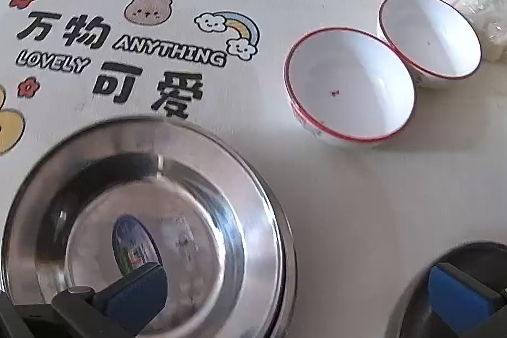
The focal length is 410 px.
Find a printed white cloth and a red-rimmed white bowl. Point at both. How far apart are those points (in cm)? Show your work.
Printed white cloth: pixel (41, 34), depth ≈ 26.7 cm
Red-rimmed white bowl: pixel (348, 83), depth ≈ 29.0 cm
Offset in the image plane ≈ 24.6 cm
Depth offset = 29.0 - 26.7 = 2.3 cm
Distance = √(offset in the image plane² + depth offset²) = √(24.6² + 2.3²) = 24.7 cm
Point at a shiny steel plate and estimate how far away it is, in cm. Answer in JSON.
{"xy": [218, 233], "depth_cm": 22.6}
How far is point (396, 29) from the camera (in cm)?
31.2
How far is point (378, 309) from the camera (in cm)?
23.7
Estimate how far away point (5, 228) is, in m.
0.18
